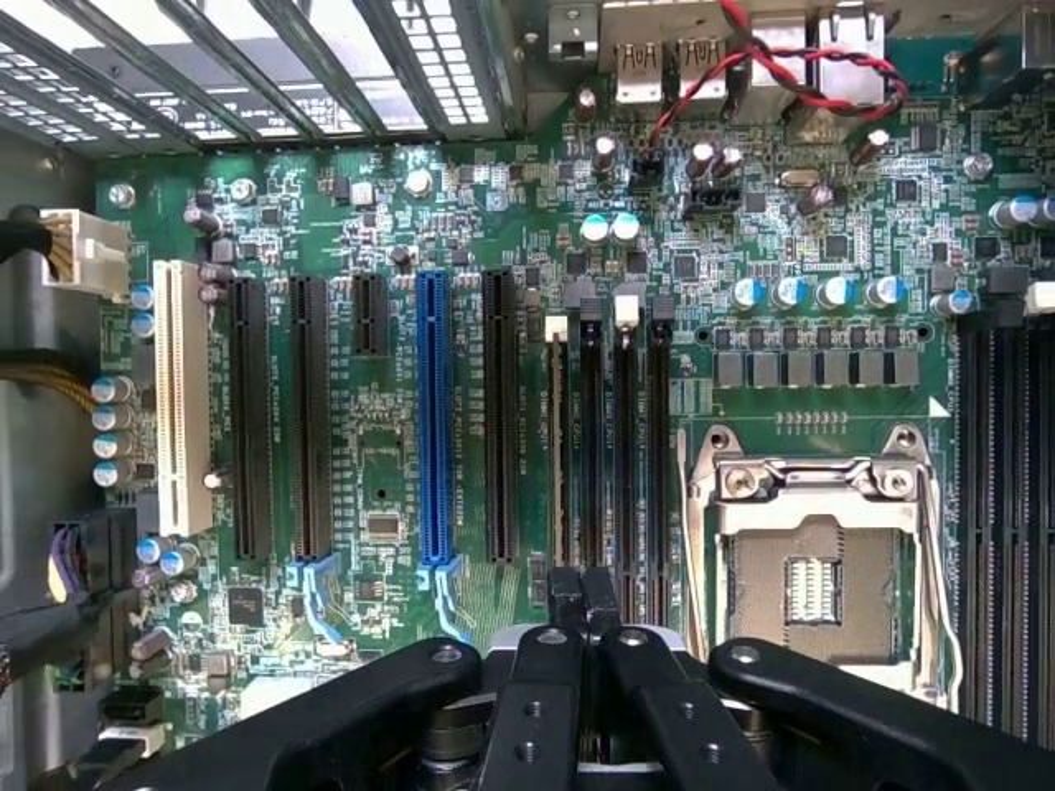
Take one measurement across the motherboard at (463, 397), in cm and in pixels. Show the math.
Actual size ≈ 27.1 cm
Endpoints: (98, 415), (959, 373)
Apparent size = √((959 - 98)² + (415 - 373)²) = 862 px
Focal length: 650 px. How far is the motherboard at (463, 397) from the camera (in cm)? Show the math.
Distance = focal length × actual size / apparent size = 650 × 27.1 / 862 = 20.4 cm
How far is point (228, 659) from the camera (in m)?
0.215
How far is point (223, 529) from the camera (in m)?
0.214
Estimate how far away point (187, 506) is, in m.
0.200
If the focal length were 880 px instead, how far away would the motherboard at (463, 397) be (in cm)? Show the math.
Distance = focal length × actual size / apparent size = 880 × 27.1 / 862 = 27.7 cm
